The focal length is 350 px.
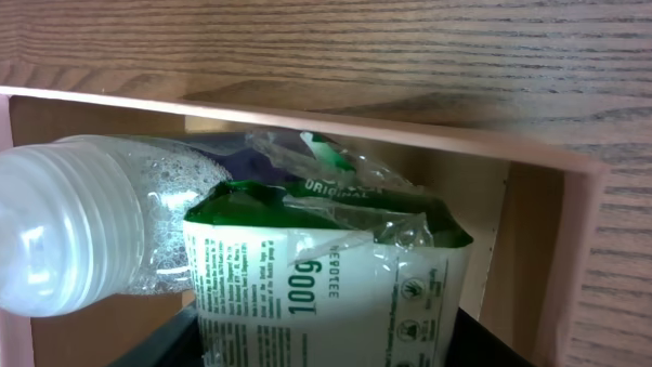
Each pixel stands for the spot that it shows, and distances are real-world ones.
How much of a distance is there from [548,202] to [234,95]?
16.7 cm

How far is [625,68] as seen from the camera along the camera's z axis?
13.6 cm

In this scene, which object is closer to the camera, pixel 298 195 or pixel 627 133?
pixel 298 195

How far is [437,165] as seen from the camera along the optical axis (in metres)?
0.17

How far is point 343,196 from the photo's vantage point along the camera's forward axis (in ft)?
0.23

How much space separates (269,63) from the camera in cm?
19.0

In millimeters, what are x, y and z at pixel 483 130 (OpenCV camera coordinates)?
(70, -24, 157)

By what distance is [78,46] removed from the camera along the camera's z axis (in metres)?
0.24

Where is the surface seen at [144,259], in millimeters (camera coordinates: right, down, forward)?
(-48, 20, 92)

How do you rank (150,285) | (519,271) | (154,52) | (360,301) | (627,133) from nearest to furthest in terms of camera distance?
(360,301) → (150,285) → (627,133) → (519,271) → (154,52)

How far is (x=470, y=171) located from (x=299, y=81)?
97 mm

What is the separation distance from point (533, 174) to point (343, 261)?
126 millimetres

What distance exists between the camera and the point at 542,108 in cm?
14.8

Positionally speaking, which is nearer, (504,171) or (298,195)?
(298,195)

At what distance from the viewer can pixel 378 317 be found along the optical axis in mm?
64

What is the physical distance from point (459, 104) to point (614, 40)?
5.9cm

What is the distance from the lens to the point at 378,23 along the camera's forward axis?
16.6cm

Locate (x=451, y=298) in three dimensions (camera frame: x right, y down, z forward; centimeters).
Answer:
(2.2, 2.0, 6.3)

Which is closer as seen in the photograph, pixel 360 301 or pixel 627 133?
pixel 360 301

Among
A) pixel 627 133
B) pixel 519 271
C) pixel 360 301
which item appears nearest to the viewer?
pixel 360 301

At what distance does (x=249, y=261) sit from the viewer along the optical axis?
6.3 cm
